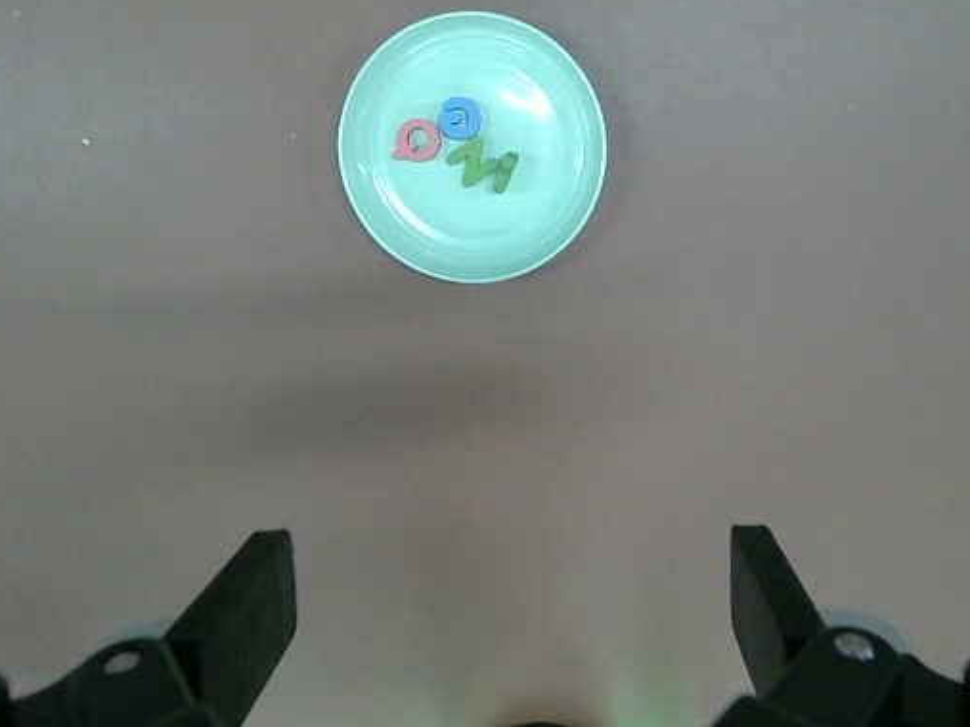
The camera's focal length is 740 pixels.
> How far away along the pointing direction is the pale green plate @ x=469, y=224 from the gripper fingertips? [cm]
42 centimetres.
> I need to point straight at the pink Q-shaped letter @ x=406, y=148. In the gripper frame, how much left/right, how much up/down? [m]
Left 0.10 metres, then up 0.11 metres.
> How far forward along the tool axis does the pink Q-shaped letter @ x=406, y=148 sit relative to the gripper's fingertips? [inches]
16 inches.
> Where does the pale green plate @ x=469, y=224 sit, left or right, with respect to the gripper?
Left.
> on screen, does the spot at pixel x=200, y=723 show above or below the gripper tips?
Below.
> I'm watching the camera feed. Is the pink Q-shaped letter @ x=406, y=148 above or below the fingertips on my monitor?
Above.
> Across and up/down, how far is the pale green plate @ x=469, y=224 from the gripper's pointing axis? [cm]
Left 6 centimetres, then up 5 centimetres.
